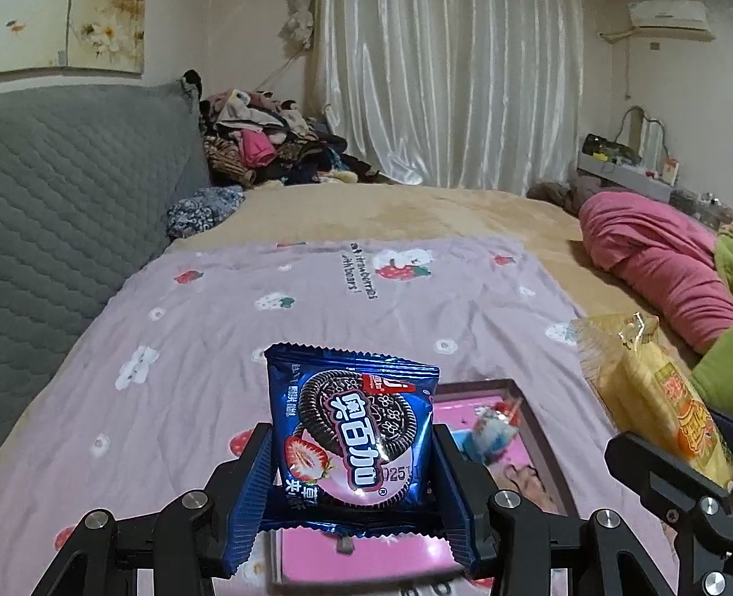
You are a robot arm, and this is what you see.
Locate the pink-lined tray and estimate the distance from the camera (m). 543,440, 0.348 meters
Locate the blue cookie packet with one point. 352,440
I need to know which of the blue-and-white wrapped candy and the spot at pixel 251,224 is farther from the camera. the spot at pixel 251,224
Where along the depth axis is the lilac strawberry-print sheet at 179,394, counting from the camera? 0.420 meters
Estimate the true distance between the spot at pixel 281,70 and the spot at pixel 526,115. 1.879 meters
